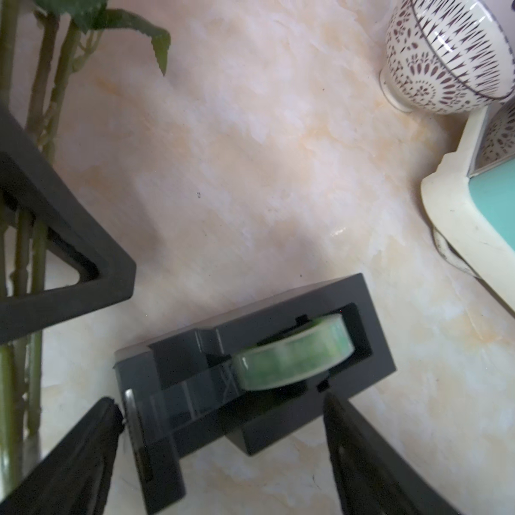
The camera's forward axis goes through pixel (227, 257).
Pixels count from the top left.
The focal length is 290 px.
Prompt: Relative to the camera, where is the tape roll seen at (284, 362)? Axes are x right, y down, z forward; units are centimetres.
Response: [2.3, 3.8, 10.3]

